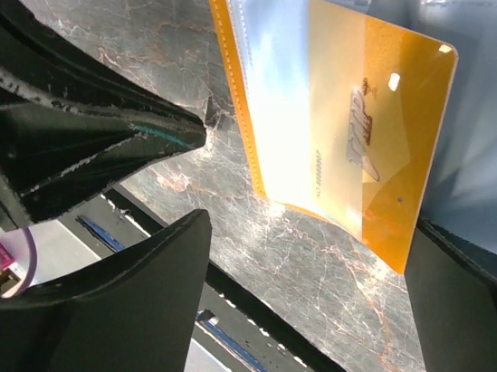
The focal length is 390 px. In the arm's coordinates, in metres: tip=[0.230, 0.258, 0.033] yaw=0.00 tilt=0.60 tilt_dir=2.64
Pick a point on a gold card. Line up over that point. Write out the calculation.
Gold card: pixel (380, 68)
Going straight down, the gripper lands at: (318, 201)
Error right in the picture ≈ 0.025 m
Error up in the picture ≈ 0.063 m
Picture right, in the arm's axes = (cos(yaw), sin(yaw)) = (cos(0.00), sin(0.00)) = (1.000, 0.000)
Picture up, in the arm's axes = (-sin(yaw), cos(yaw)) = (0.000, 1.000)
Move = error right × picture right + error up × picture up = 0.025 × (1.000, 0.000) + 0.063 × (0.000, 1.000) = (0.025, 0.063) m
New position = tip + move = (0.230, 0.258) + (0.025, 0.063) = (0.255, 0.321) m
Distance to move = √(0.025² + 0.063²) = 0.068 m
Lined up before the move (within 0.02 m)? 0.068 ≥ 0.02, so no
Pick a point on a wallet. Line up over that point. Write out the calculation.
Wallet: pixel (460, 98)
Going straight down, the gripper lands at: (318, 201)
Error right in the picture ≈ 0.044 m
Error up in the picture ≈ 0.054 m
Picture right, in the arm's axes = (cos(yaw), sin(yaw)) = (cos(0.00), sin(0.00)) = (1.000, 0.000)
Picture up, in the arm's axes = (-sin(yaw), cos(yaw)) = (0.000, 1.000)
Move = error right × picture right + error up × picture up = 0.044 × (1.000, 0.000) + 0.054 × (0.000, 1.000) = (0.044, 0.054) m
New position = tip + move = (0.230, 0.258) + (0.044, 0.054) = (0.274, 0.312) m
Distance to move = √(0.044² + 0.054²) = 0.070 m
Lined up before the move (within 0.02 m)? 0.070 ≥ 0.02, so no
